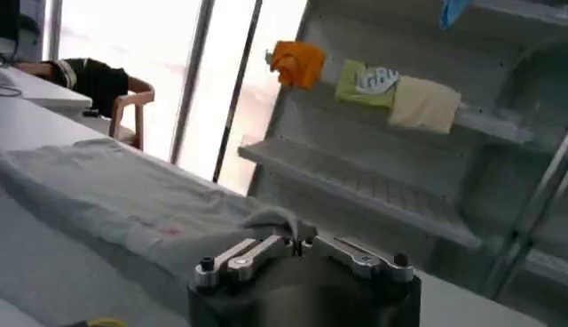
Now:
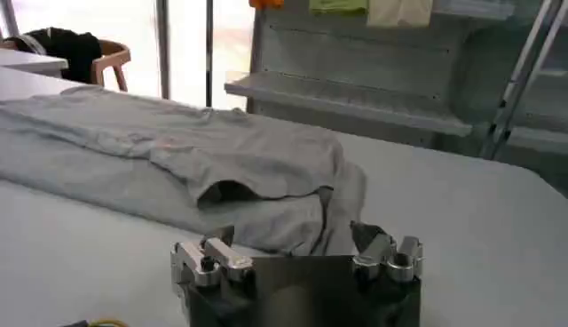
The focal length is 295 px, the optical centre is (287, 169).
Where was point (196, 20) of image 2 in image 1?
[225, 78]
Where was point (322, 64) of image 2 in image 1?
[337, 143]
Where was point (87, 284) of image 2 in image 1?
out of view
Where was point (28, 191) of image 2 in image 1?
out of view
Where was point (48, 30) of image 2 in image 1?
[85, 61]
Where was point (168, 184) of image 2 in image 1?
[157, 305]
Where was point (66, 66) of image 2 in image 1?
[89, 105]
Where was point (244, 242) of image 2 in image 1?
out of view
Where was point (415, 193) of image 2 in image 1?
out of view
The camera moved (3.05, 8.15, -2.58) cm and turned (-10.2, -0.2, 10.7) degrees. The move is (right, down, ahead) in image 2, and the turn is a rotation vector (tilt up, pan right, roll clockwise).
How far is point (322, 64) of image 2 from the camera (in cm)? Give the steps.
Same point in image 1: (337, 143)
Lens distortion: small
Corrected for the turn = (337, 143) rotated by (10.2, 0.2, -10.7) degrees = (329, 80)
Shift in y = 80 - 64 = 16 px
Pixels from centre = 80 - 169 = -89 px
Depth = (focal length * move down - pixels from centre * move ahead) / shift = (295 * 8.15 - (-89) * (-2.58)) / 16 = (2404.25 - 229.62) / 16 = 2174.63 / 16 = 135.9 cm
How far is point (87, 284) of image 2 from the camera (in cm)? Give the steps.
Same point in image 1: out of view, so can't triangulate
Depth by eye ~ 19.4 cm
